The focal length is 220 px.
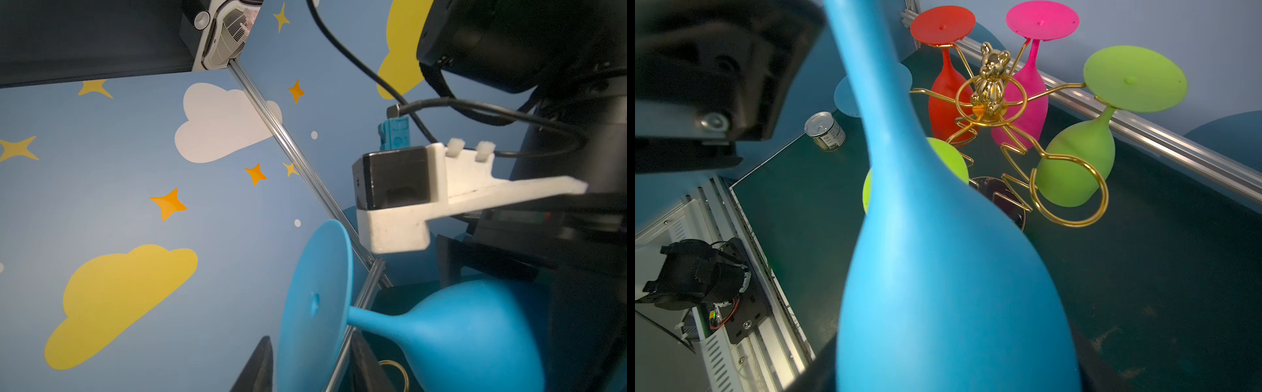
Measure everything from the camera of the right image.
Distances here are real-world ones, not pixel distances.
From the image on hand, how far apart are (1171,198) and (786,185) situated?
2.820 ft

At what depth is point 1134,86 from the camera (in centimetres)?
18.3

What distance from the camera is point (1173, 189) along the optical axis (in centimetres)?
44.4

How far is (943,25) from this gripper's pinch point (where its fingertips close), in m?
0.273

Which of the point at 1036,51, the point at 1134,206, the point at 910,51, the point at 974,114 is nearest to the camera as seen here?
the point at 974,114

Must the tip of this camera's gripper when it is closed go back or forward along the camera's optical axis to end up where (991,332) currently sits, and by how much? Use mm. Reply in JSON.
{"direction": "back", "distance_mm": 44}

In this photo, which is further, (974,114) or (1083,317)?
(1083,317)

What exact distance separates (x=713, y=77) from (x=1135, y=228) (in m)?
0.564

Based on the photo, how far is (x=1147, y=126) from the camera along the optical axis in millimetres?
434

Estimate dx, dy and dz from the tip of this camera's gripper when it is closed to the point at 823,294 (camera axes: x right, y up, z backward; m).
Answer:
(-0.244, -0.157, -0.329)

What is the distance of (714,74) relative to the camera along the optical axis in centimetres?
7.0

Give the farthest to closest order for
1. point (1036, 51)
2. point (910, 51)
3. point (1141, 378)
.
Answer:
point (910, 51) > point (1141, 378) > point (1036, 51)

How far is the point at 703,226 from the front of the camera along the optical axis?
0.520 metres

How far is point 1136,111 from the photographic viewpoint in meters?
0.172

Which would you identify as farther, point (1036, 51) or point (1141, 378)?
point (1141, 378)

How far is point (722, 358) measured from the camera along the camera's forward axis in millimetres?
392

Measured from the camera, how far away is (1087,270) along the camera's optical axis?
0.394 meters

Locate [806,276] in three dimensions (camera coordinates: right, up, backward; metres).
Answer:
(-0.291, -0.183, -0.443)

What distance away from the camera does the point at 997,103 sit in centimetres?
20.0

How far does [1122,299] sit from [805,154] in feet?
2.506

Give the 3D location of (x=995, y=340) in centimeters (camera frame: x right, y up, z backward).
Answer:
(1.0, -3.4, -5.0)

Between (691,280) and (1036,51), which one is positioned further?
(691,280)

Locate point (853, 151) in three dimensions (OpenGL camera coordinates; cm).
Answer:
(-25.5, 6.9, -58.2)

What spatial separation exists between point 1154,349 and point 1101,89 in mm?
392

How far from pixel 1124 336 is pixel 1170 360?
0.061 m

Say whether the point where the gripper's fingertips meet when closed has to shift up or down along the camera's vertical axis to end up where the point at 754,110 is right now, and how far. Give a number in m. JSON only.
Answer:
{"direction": "up", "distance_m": 0.074}
